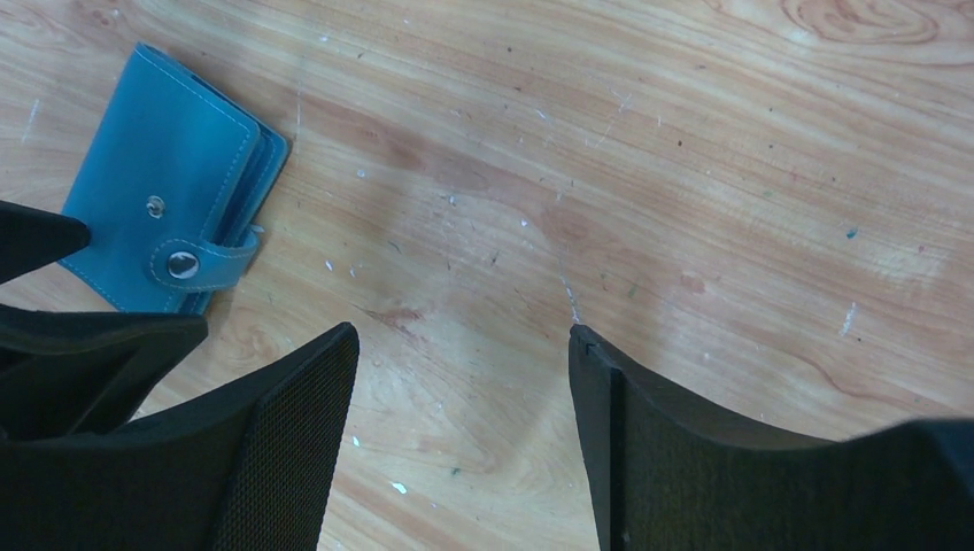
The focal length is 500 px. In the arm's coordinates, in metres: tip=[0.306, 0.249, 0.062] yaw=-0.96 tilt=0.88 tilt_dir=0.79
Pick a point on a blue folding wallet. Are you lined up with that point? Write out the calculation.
Blue folding wallet: pixel (184, 161)
Where the gripper would land if it went straight down: (491, 322)
Error right in the picture ≈ -0.122 m
Error up in the picture ≈ 0.065 m
Picture right, in the arm's axes = (cos(yaw), sin(yaw)) = (cos(-0.96), sin(-0.96)) = (0.574, -0.819)
Picture up, in the arm's axes = (-sin(yaw), cos(yaw)) = (0.819, 0.574)
Move = error right × picture right + error up × picture up = -0.122 × (0.574, -0.819) + 0.065 × (0.819, 0.574) = (-0.017, 0.137) m
New position = tip + move = (0.306, 0.249) + (-0.017, 0.137) = (0.289, 0.386) m
Distance to move = √((-0.017)² + 0.137²) = 0.138 m
Lined up (within 0.02 m)? 0.138 ≥ 0.02, so no
